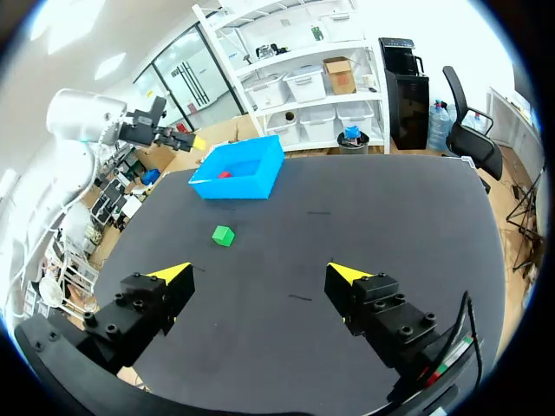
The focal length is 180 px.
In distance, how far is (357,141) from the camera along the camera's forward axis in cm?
122.6

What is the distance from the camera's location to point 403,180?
299 mm

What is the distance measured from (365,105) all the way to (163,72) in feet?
13.647

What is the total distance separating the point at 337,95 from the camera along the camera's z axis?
109.4 cm

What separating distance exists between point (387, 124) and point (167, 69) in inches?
167.88

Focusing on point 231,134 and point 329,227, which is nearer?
point 329,227

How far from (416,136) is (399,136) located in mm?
179

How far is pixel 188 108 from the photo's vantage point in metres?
3.555

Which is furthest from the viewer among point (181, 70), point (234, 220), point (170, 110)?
point (170, 110)

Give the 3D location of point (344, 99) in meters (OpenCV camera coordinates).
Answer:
(0.560, -0.751, 1.094)

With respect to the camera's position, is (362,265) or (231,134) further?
(231,134)

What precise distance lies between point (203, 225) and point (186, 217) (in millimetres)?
89

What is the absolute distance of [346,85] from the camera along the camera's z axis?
1022 mm

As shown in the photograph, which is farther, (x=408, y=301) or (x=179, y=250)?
(x=179, y=250)

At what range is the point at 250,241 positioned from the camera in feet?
1.163

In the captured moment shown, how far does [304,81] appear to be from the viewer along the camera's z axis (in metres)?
1.060

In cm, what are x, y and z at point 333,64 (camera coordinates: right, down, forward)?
(44.4, -93.2, 91.8)

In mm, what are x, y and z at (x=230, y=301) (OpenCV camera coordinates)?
(-64, 170, 280)

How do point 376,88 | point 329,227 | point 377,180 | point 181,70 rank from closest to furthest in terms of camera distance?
point 329,227 < point 377,180 < point 376,88 < point 181,70

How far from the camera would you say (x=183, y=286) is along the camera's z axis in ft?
0.317

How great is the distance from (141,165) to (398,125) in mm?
4376

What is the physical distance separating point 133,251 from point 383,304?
0.677 meters

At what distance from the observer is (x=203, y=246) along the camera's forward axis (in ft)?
1.284
